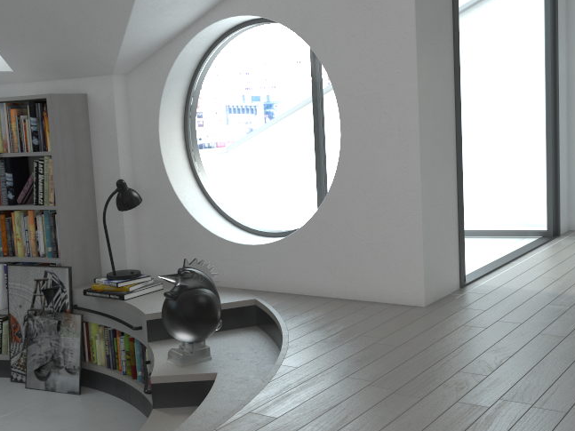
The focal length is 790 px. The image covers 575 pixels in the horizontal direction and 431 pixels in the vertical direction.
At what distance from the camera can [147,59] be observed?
5462mm

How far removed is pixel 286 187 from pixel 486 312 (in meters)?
20.9

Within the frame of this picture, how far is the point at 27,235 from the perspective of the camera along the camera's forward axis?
5.71 m

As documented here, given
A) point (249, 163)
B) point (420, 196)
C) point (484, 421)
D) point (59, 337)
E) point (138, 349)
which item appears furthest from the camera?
point (249, 163)

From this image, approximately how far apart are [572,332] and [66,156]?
138 inches

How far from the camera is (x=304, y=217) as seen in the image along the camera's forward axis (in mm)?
25072

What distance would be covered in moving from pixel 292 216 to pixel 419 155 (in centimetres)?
2077

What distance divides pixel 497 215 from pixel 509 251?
22.6m

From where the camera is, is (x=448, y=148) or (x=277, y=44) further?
(x=277, y=44)

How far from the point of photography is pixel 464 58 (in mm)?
27802

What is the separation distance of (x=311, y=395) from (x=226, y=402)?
62 cm

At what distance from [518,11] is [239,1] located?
24467mm

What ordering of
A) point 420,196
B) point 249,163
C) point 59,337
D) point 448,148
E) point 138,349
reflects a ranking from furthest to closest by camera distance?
point 249,163
point 59,337
point 138,349
point 448,148
point 420,196

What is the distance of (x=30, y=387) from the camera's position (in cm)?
557

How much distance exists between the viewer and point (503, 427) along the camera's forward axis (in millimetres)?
2751

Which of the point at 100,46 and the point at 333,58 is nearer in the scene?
the point at 333,58

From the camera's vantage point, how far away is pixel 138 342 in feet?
16.5

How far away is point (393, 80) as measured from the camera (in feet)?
14.5

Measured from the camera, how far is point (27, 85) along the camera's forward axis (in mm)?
5884

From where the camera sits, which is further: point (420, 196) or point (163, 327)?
point (163, 327)

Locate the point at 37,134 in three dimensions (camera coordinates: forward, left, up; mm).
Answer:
(5529, 1753, 568)

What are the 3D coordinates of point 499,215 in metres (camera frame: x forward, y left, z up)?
(27.90, -7.49, 0.00)

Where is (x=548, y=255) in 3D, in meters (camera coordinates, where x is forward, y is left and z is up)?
(5.84, -1.94, -0.30)
